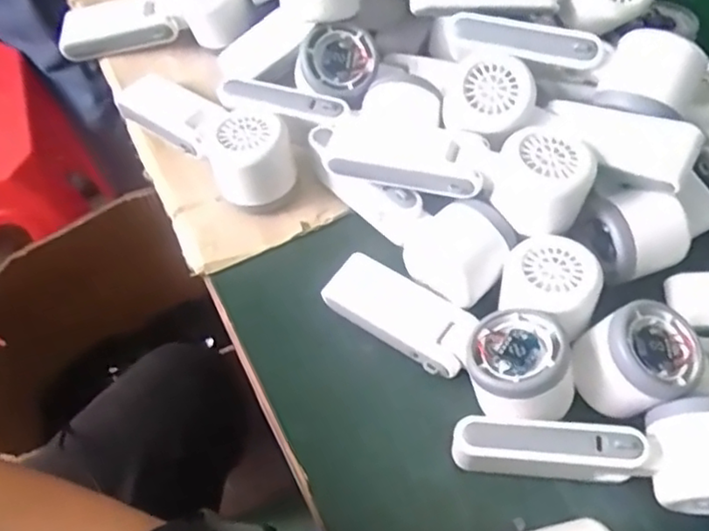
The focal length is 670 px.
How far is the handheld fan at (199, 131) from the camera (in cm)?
49.9
